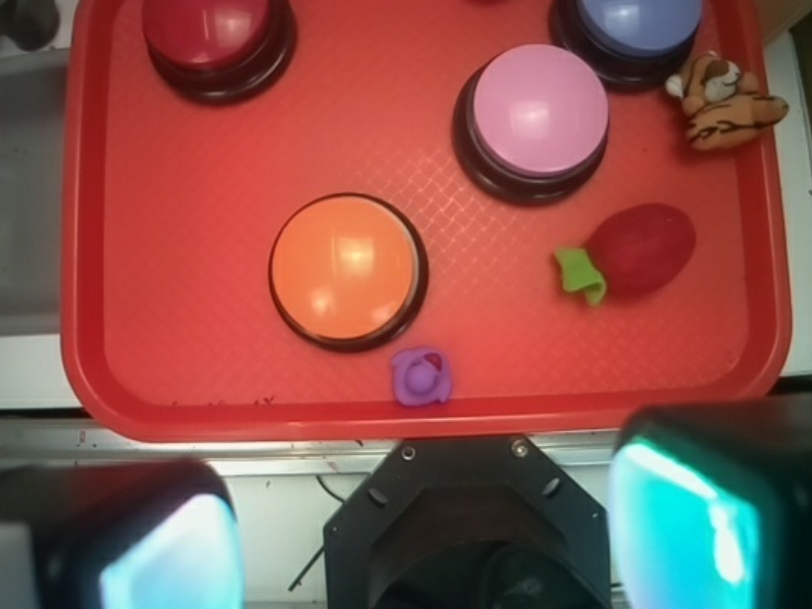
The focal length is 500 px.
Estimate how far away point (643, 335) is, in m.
0.287
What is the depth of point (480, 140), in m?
0.262
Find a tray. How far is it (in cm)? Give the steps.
Position in the image: (118, 393)
Edge pixels: (64, 189), (779, 189)
Apparent span = 779 - 64 = 715 px
True span ~ 40.8 cm
Depth = focal length * true span / apparent span = 500 * 40.8 / 715 = 28.5 cm
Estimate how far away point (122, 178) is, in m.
0.286
